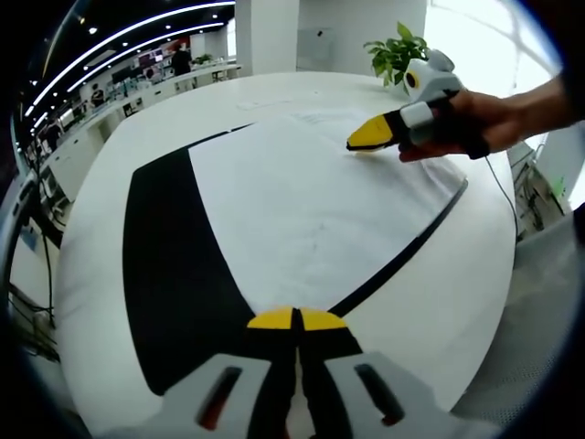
black cover in view: yes
true distance point (232, 279) to point (455, 198) (inches): 12
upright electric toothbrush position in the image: upright electric toothbrush not visible
point (343, 58) observed depth (inches): 82
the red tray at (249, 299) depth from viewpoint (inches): red tray not visible
